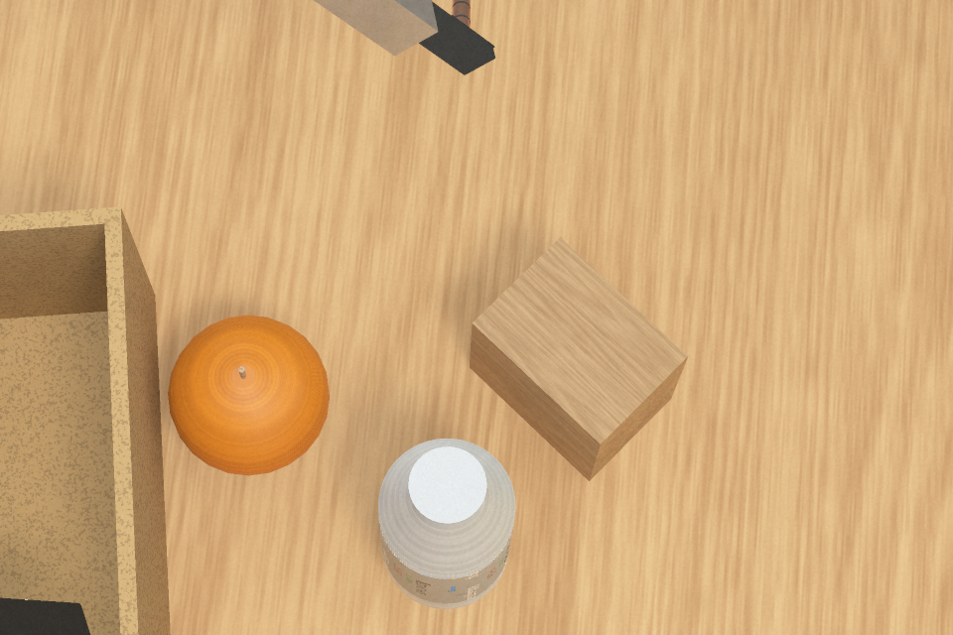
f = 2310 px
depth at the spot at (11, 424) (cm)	101.1
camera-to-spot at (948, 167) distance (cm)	105.7
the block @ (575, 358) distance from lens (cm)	95.5
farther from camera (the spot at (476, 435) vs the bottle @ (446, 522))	spot at (476, 435)
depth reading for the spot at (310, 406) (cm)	96.8
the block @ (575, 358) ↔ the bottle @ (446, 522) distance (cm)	11.1
